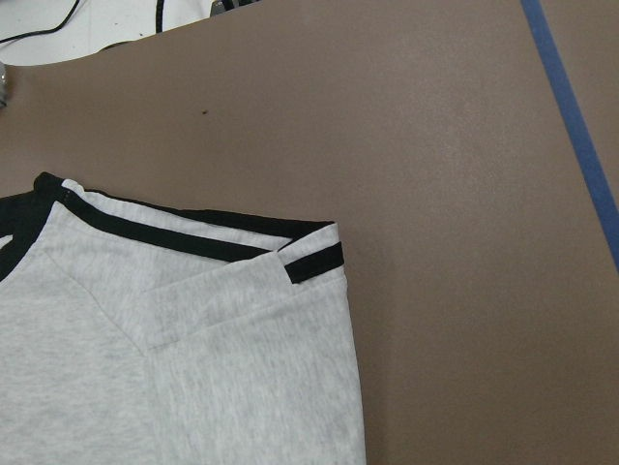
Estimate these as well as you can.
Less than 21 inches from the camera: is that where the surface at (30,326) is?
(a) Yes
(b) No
(a)
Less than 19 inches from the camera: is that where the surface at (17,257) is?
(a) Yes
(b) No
(a)
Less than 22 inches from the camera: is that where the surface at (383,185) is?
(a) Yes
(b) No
(a)
